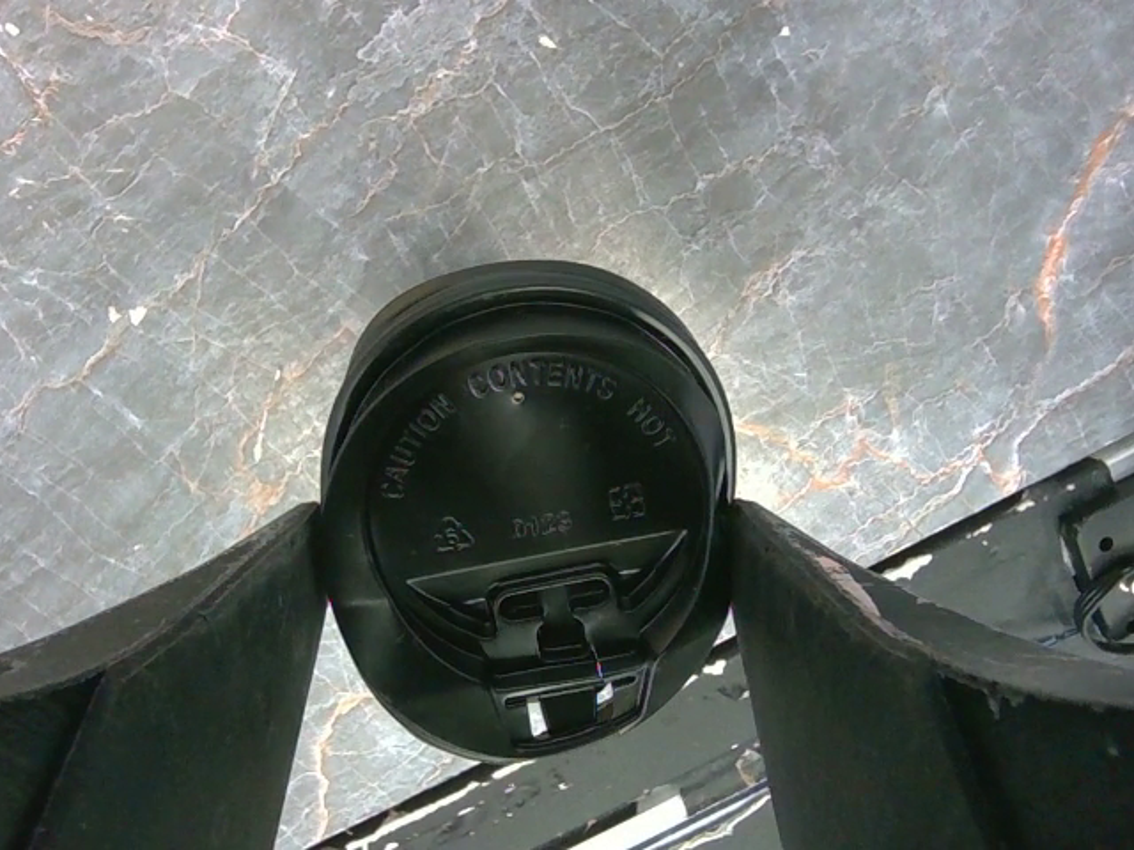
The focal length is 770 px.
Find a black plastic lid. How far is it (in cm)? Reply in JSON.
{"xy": [527, 459], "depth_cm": 12.8}
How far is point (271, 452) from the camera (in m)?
0.27
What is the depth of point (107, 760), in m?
0.07
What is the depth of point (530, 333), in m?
0.12
